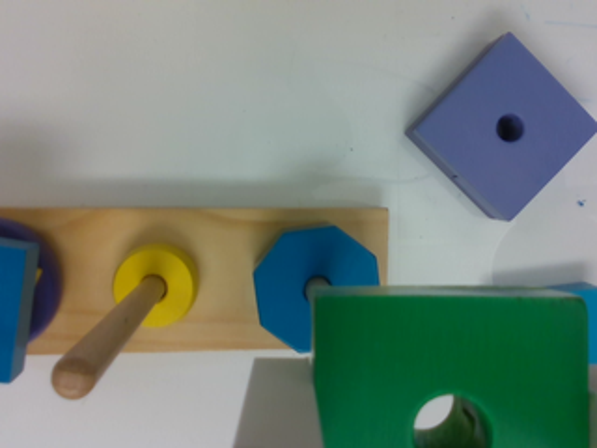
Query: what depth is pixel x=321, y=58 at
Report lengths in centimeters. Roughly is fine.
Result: That's 36 cm.
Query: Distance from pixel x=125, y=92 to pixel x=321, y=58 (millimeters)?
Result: Straight line: 122 mm.
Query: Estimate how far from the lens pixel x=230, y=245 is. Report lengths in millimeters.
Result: That's 343 mm.
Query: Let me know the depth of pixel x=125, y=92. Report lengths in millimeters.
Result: Somewhere near 351 mm.
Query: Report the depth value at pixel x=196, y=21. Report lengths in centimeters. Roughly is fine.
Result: About 35 cm from the camera.
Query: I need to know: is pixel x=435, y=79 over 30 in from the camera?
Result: Nope.
